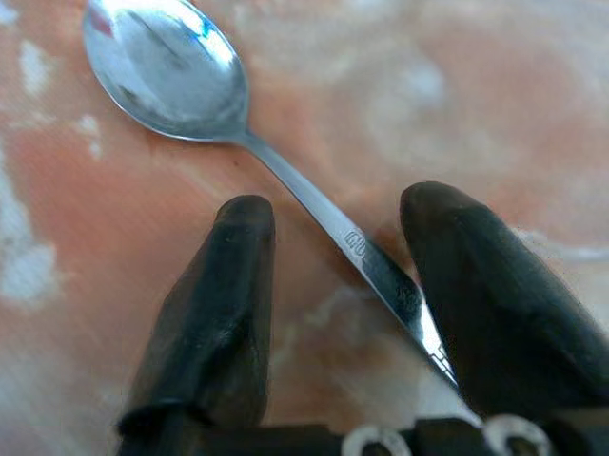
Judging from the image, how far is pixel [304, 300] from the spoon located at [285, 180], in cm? My estimate is 3.5 cm.
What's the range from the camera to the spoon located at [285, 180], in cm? Estimated at 11.1 cm.
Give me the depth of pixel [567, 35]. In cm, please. 14.9 cm from the camera.
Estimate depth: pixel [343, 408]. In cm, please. It's 9.1 cm away.
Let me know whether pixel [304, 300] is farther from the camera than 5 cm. Yes.
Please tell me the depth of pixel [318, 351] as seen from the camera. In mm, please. About 95 mm.
